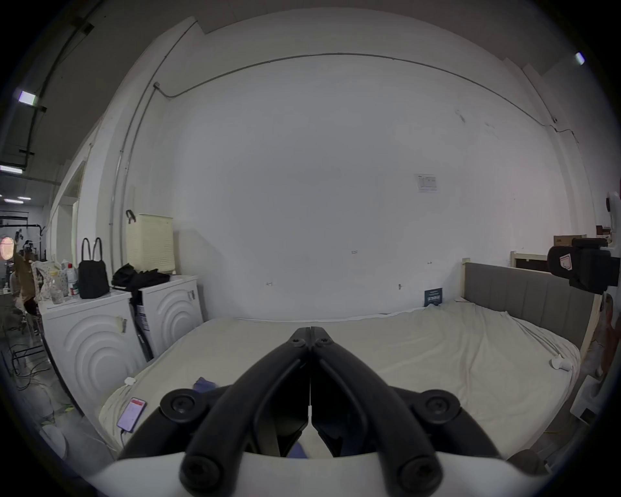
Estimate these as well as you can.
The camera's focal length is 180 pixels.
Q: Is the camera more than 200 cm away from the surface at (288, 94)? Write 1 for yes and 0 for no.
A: 0
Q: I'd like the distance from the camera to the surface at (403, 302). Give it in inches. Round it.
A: 51 in
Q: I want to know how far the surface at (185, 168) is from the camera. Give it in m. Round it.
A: 1.43 m
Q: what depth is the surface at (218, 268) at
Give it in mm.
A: 1407 mm
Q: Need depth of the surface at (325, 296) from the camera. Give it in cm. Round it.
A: 133 cm
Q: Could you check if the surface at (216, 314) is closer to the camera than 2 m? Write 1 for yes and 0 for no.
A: 1
